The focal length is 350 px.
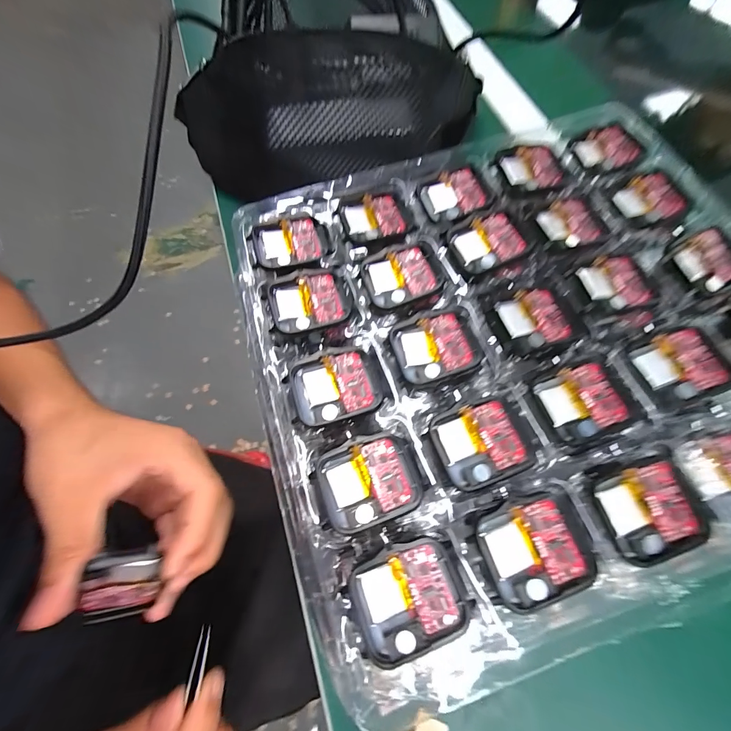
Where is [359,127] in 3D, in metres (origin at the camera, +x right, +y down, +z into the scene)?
(-0.005, -0.188, 0.278)

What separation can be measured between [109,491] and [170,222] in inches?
47.75

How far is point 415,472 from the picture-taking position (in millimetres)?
162

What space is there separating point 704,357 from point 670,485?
0.233 feet

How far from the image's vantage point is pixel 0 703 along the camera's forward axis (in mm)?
247

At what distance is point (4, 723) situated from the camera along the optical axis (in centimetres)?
24.9

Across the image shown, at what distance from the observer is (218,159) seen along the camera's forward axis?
0.366 metres

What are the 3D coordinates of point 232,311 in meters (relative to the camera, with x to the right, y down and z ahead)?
(-0.415, -0.168, 1.097)

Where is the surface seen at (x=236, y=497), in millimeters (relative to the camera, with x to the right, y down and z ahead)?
(-148, 152, 404)

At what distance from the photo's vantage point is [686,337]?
18.1cm

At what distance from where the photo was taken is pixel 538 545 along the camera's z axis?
5.76 inches

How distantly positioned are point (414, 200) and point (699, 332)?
0.569 ft

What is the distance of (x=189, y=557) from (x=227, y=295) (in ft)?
3.432

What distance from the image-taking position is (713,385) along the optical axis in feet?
0.561

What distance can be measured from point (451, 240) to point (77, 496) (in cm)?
25.4

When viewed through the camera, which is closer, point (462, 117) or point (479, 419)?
point (479, 419)

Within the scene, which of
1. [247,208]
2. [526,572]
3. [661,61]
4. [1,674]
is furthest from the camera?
[661,61]

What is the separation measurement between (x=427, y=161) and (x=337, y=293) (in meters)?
0.116

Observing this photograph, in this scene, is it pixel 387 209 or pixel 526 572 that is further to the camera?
pixel 387 209

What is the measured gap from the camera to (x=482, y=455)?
165 millimetres

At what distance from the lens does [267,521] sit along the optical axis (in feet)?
1.164

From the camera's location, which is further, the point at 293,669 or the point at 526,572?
the point at 293,669

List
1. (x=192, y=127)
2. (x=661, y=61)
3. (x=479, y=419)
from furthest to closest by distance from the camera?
(x=661, y=61), (x=192, y=127), (x=479, y=419)
